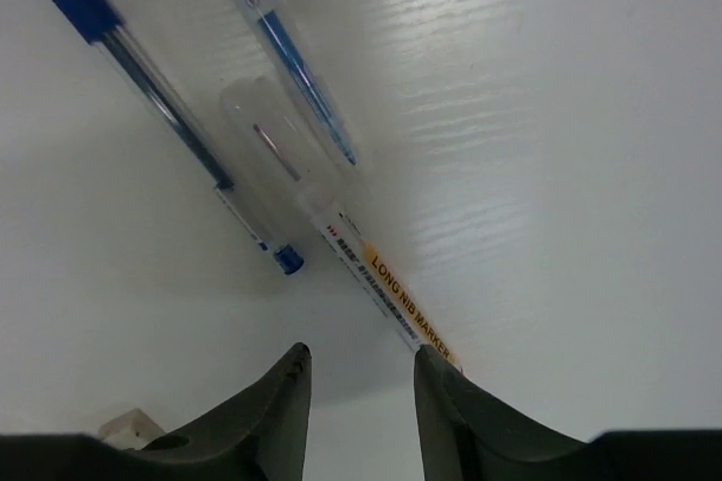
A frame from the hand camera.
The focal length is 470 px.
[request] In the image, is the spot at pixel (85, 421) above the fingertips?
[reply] no
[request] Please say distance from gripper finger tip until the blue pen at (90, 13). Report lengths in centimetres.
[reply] 11.9cm
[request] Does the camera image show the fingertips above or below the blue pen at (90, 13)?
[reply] below
